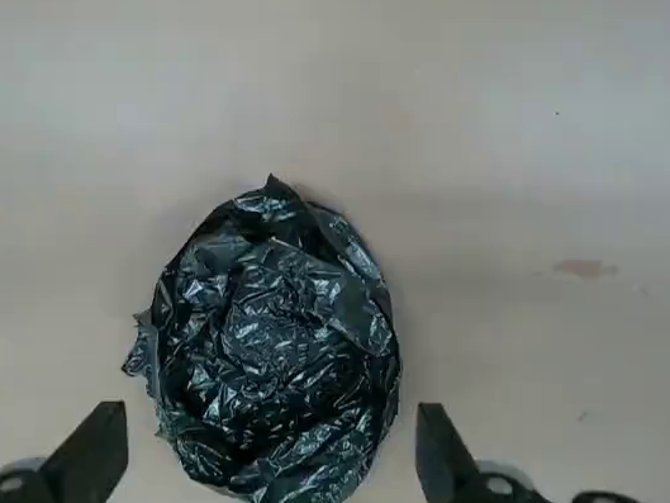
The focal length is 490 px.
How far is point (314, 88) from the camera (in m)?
0.56
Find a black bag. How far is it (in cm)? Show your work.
Position in the image: (266, 355)
Edge pixels: (201, 482), (350, 224)
Apparent size = sqrt((350 - 201)^2 + (482 - 224)^2) = 298 px
True size: about 36.1 cm
Depth = focal length * true size / apparent size = 490 * 36.1 / 298 = 59.4 cm
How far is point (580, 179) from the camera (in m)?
0.59
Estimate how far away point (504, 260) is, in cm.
60.8
